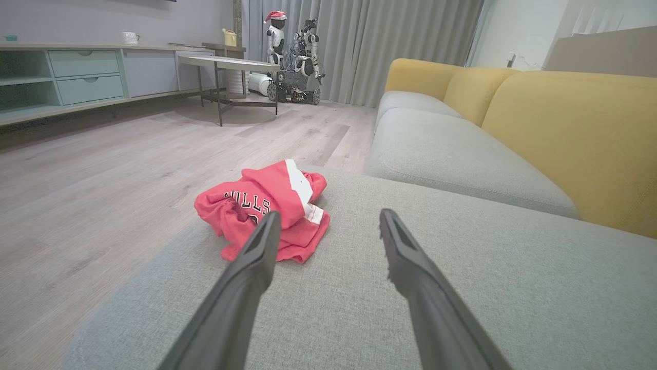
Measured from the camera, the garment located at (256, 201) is 289 mm away.
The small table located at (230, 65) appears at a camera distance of 1843 mm.
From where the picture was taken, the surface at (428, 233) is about 353 mm away.
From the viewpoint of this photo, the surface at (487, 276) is 290 mm away.
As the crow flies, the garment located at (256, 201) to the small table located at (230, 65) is 1949 mm.
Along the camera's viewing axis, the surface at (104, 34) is 1773 mm out.
